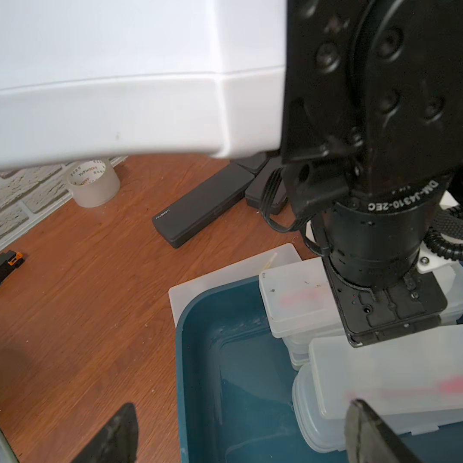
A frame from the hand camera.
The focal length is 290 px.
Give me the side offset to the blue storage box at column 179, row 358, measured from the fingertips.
left 71 millimeters

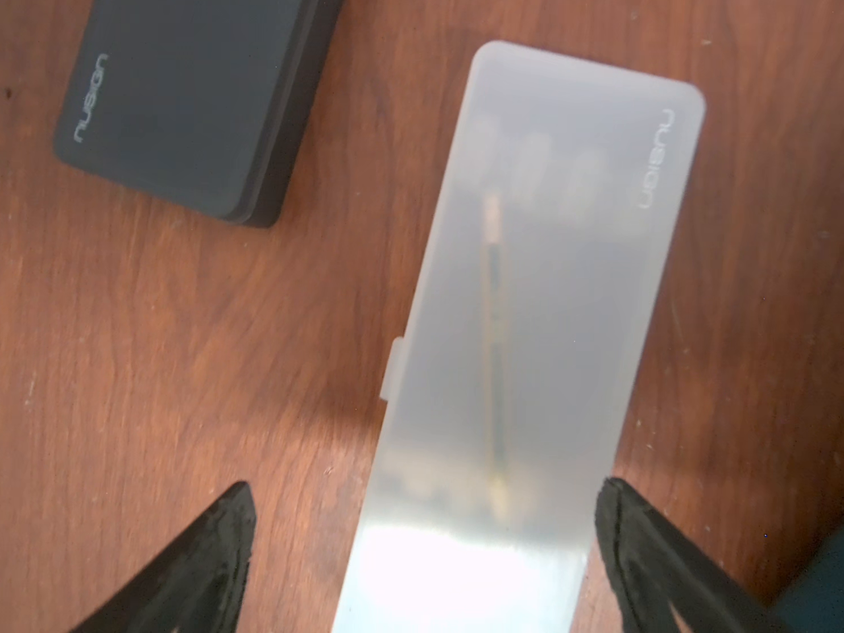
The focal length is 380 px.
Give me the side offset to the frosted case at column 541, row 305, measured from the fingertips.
right 34 millimeters

